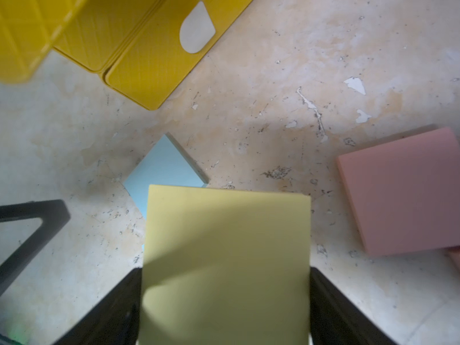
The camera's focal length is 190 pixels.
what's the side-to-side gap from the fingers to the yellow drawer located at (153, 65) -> left: 6.6cm
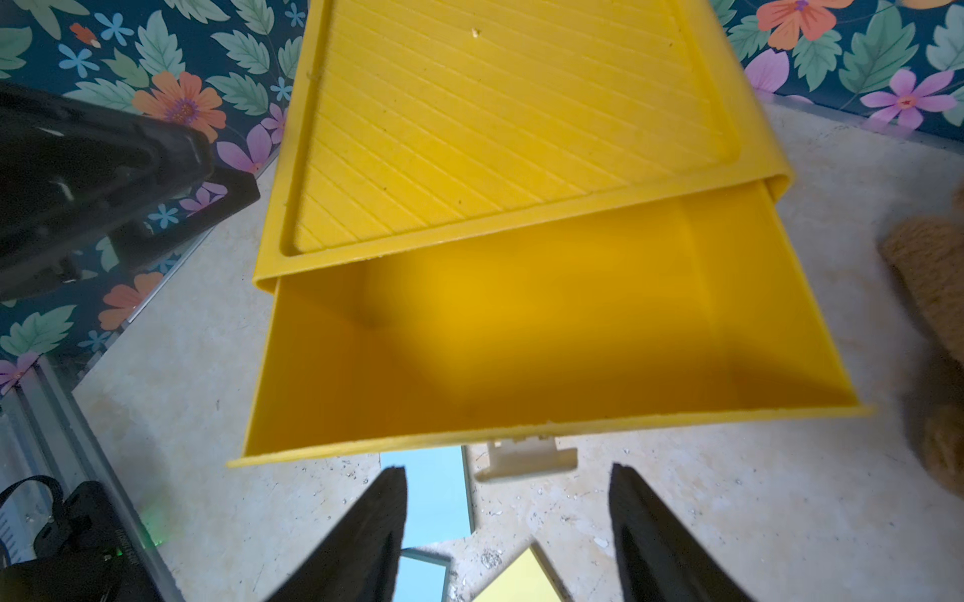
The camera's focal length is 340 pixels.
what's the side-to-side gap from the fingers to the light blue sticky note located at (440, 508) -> left: 4.9cm
